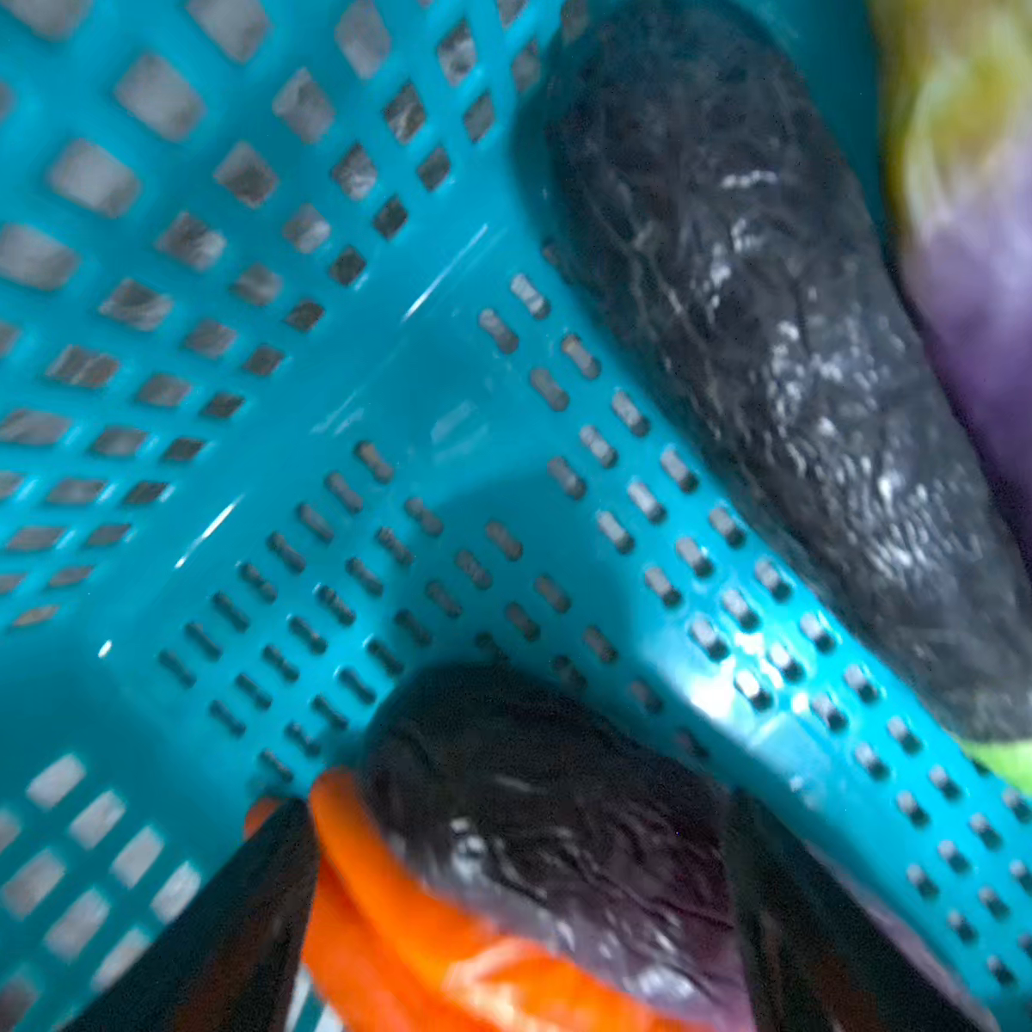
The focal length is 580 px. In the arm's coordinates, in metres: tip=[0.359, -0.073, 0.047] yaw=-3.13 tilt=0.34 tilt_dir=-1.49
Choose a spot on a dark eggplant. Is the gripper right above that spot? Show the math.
Dark eggplant: at (569, 758)
Where the gripper would land: (513, 819)
Gap right in the picture: about 0.010 m
Gap up in the picture: about 0.004 m
Picture right, in the arm's axes = (cos(yaw), sin(yaw)) = (cos(-3.13), sin(-3.13)) = (-1.000, -0.012)
Picture up, in the arm's axes = (-sin(yaw), cos(yaw)) = (0.012, -1.000)
Move = gap right * picture right + gap up * picture up = 0.010 * (-1.000, -0.012) + 0.004 * (0.012, -1.000) = (-0.010, -0.004) m
Target = tip + move = (0.359, -0.073) + (-0.010, -0.004) = (0.349, -0.077) m
Distance to move = sqrt((-0.010)^2 + (-0.004)^2) = 0.011 m
Lined up (within 0.02 m)? 0.011 < 0.02, so yes
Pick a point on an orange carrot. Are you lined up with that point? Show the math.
Orange carrot: at (365, 894)
Where the gripper would land: (513, 819)
Gap right in the picture: about -0.028 m
Gap up in the picture: about -0.020 m
Picture right, in the arm's axes = (cos(yaw), sin(yaw)) = (cos(-3.13), sin(-3.13)) = (-1.000, -0.012)
Picture up, in the arm's axes = (-sin(yaw), cos(yaw)) = (0.012, -1.000)
Move = gap right * picture right + gap up * picture up = -0.028 * (-1.000, -0.012) + (-0.020) * (0.012, -1.000) = (0.028, 0.020) m
Target = tip + move = (0.359, -0.073) + (0.028, 0.020) = (0.387, -0.053) m
Distance to move = sqrt(0.028^2 + 0.020^2) = 0.034 m
Lined up (within 0.02 m)? 0.034 >= 0.02, so no
